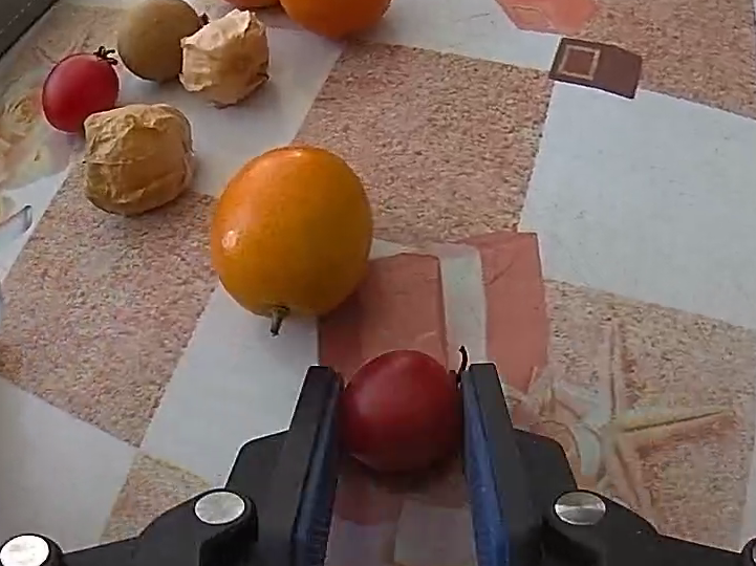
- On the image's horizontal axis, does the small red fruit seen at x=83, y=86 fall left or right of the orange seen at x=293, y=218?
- left
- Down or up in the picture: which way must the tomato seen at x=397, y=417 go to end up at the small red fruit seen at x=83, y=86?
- up
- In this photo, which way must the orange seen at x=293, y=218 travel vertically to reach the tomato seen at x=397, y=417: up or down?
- down
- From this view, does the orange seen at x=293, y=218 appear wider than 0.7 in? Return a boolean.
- true
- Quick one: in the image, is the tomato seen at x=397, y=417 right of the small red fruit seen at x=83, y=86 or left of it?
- right
